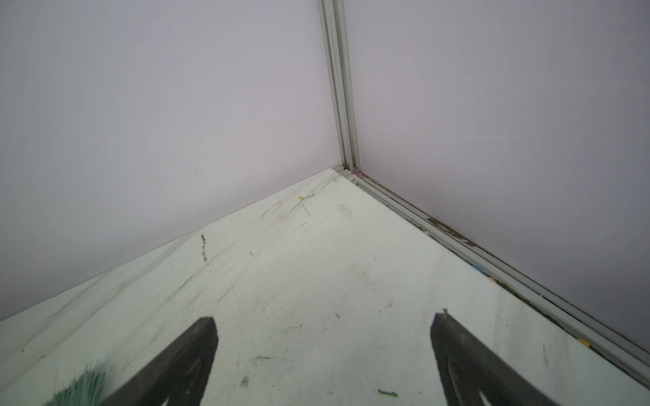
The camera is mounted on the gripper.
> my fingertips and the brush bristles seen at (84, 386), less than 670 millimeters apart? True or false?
True
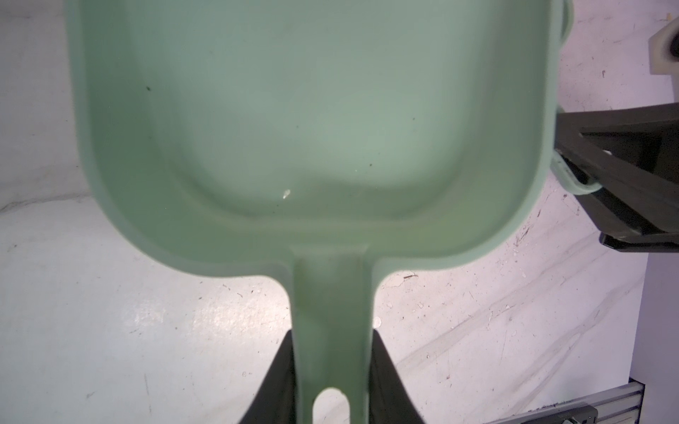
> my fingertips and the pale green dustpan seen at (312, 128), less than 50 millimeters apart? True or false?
False
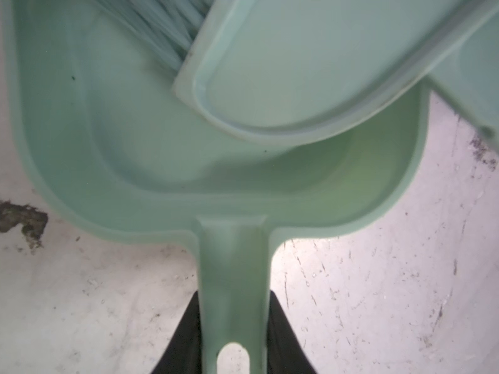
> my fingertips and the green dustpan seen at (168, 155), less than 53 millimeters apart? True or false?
False
